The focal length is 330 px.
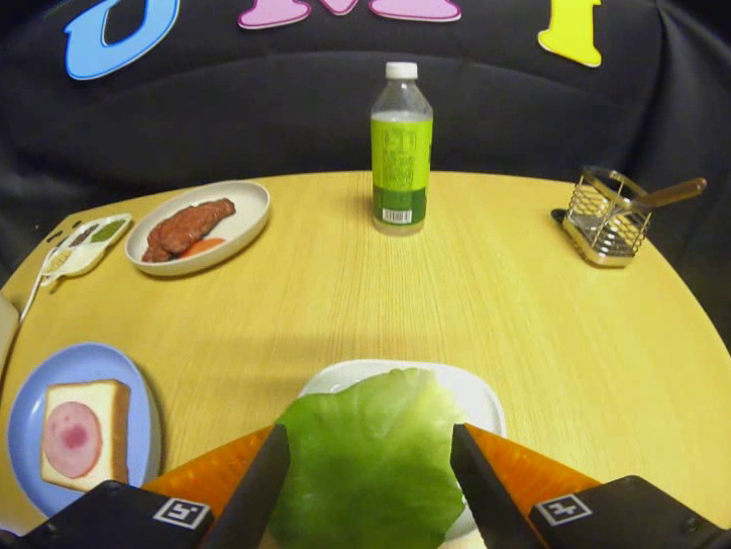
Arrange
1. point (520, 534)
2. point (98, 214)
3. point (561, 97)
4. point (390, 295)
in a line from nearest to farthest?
point (520, 534) → point (390, 295) → point (561, 97) → point (98, 214)

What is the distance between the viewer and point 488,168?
59.0 centimetres

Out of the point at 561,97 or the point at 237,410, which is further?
the point at 561,97

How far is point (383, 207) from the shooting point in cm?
35.7

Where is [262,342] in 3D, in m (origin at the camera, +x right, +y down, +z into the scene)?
(-0.086, 0.062, 0.258)

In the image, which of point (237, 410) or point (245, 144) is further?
point (245, 144)

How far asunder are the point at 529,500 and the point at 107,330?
390 millimetres

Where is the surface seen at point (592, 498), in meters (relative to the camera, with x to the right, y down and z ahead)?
(0.062, 0.068, 0.053)

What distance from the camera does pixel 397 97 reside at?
26.7 centimetres

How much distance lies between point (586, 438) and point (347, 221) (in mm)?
365

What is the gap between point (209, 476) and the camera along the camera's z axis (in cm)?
8.4

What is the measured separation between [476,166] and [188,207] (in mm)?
509

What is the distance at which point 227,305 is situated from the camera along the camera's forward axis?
0.30 m

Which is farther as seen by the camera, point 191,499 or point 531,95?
point 531,95

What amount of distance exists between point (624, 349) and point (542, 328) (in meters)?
0.09

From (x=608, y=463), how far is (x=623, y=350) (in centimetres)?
12.3

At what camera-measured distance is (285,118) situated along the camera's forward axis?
0.51 m

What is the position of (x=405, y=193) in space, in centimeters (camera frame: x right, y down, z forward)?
(4.1, -9.7, 33.3)

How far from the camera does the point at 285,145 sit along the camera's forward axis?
54.6 cm

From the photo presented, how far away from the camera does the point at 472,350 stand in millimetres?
239

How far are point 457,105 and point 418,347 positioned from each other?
0.50 metres

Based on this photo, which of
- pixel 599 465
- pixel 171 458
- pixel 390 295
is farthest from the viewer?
pixel 390 295

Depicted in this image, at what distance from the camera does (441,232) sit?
384 millimetres
